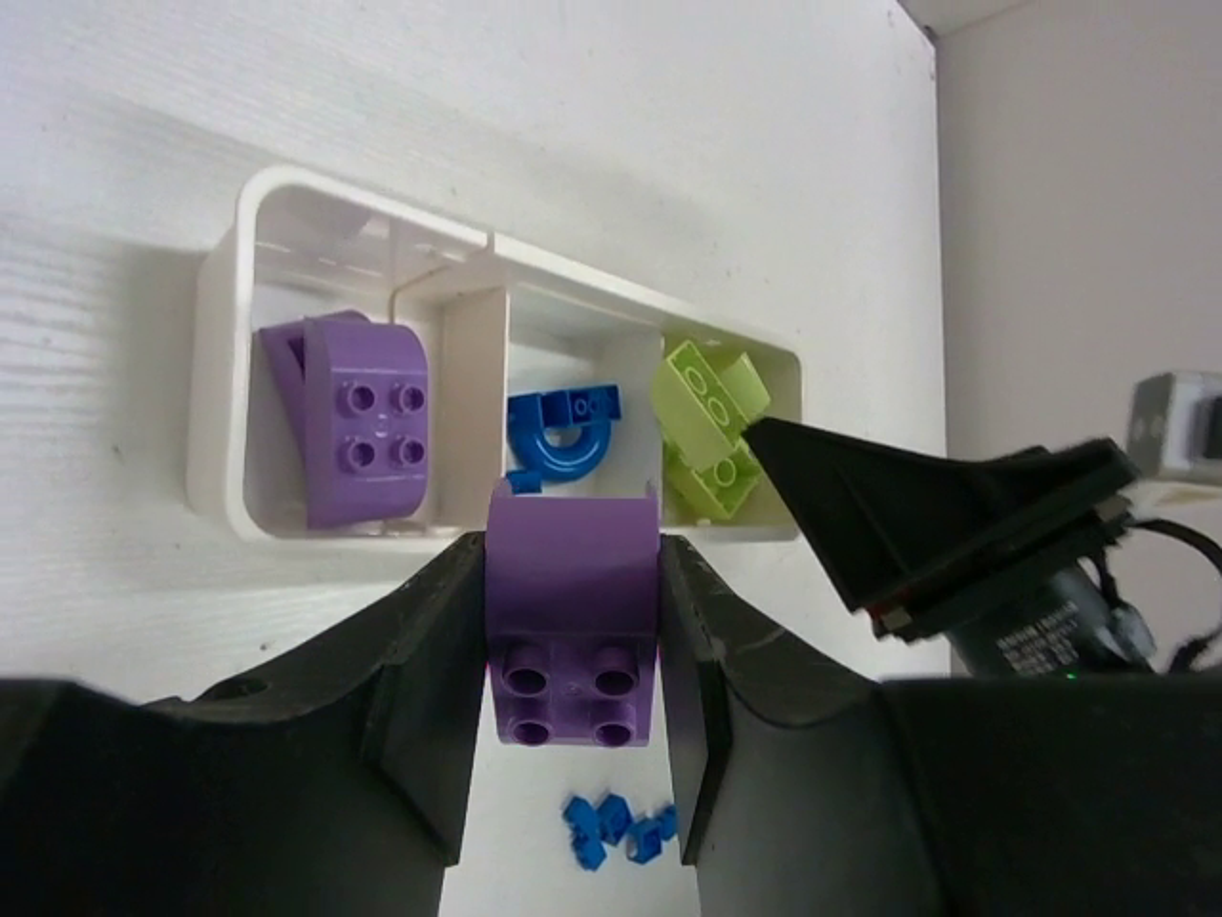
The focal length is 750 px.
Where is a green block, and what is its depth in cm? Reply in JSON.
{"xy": [701, 419], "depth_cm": 30.2}
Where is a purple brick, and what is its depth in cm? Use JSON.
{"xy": [367, 367], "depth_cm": 21.5}
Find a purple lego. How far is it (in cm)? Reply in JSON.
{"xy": [569, 562], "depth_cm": 13.4}
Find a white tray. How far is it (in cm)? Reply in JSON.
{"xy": [478, 310], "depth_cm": 26.9}
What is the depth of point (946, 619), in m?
0.256
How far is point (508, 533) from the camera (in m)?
0.138
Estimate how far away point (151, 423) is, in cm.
21.5
